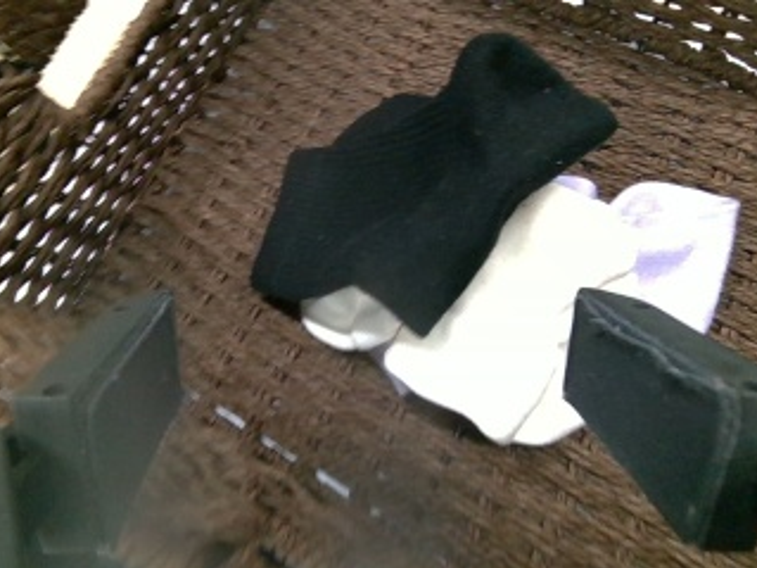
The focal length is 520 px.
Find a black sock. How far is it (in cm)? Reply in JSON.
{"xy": [399, 198], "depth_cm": 17.3}
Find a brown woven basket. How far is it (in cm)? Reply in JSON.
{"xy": [22, 207], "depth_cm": 19.9}
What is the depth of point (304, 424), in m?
0.223
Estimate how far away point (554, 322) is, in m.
0.167
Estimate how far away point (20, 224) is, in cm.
20.1
